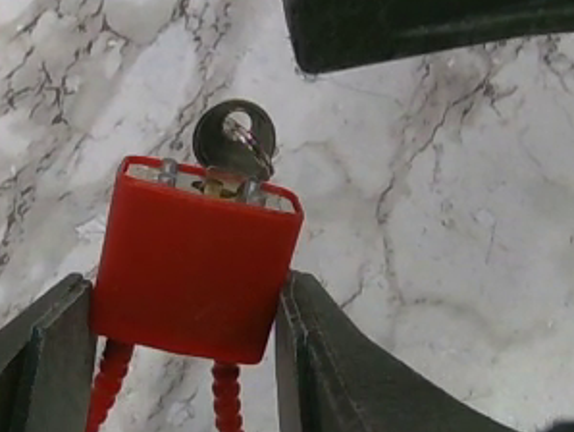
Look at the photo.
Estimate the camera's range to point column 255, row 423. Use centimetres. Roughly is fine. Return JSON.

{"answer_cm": 25}

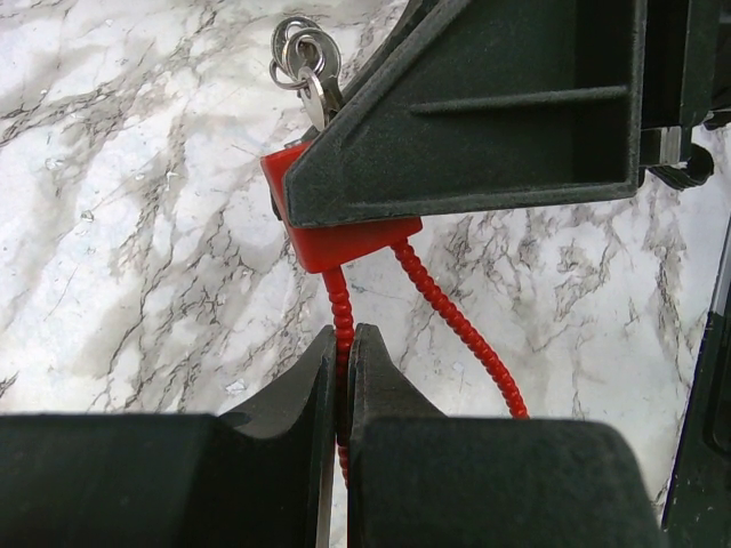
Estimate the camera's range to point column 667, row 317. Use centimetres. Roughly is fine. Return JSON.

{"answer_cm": 35}

